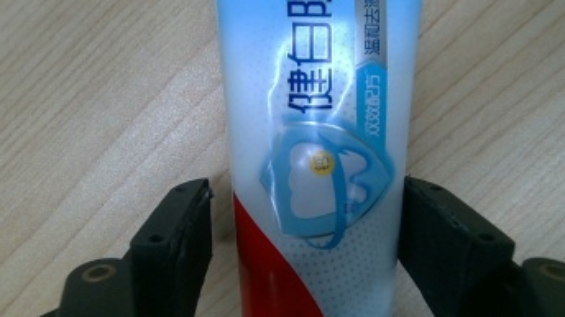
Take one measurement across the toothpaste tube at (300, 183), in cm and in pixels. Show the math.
Physical size ≈ 3.6 cm
Opposite edges: (234, 183), (401, 183)
Size in pixels = 401 - 234 = 167 px
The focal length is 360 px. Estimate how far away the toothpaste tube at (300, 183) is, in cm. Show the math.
Depth = focal length × physical size / size in pixels = 360 × 3.6 / 167 = 7.8 cm
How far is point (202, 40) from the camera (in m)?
0.102
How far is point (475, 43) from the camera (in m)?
0.098
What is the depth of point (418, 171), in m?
0.105
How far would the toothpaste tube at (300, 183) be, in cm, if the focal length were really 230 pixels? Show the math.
Depth = focal length × physical size / size in pixels = 230 × 3.6 / 167 = 5.0 cm
